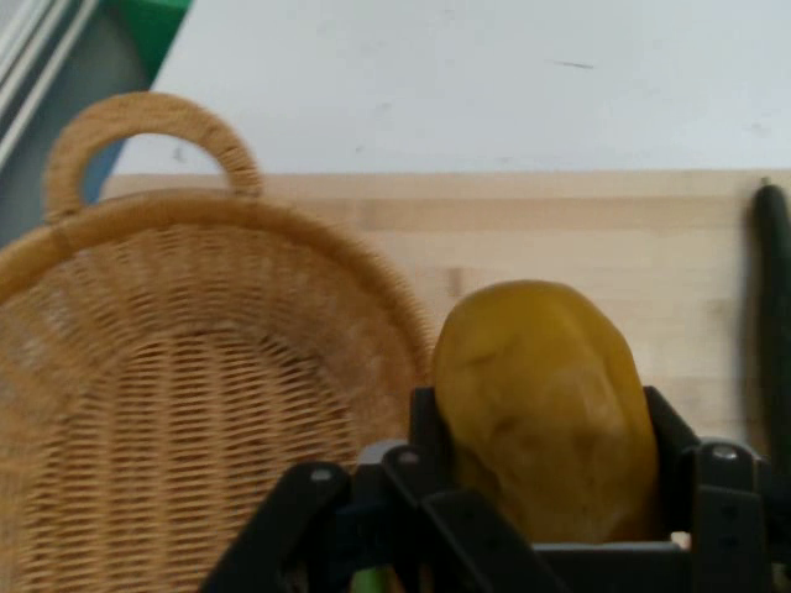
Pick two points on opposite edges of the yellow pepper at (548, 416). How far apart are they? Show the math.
Physical span ~ 4.1 cm
Edge pixels: (453, 438), (645, 394)
Span in pixels = sqrt((645 - 453)**2 + (438 - 394)**2) = 197 px
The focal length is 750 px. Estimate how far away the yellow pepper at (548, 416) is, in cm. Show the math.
Distance = focal length * physical span / span in pixels = 750 * 4.1 / 197 = 15.6 cm
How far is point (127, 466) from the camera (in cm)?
38.2
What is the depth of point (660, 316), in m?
0.417
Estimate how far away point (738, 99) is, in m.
0.489
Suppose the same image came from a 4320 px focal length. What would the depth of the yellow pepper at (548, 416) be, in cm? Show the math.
Distance = focal length * physical span / span in pixels = 4320 * 4.1 / 197 = 89.9 cm
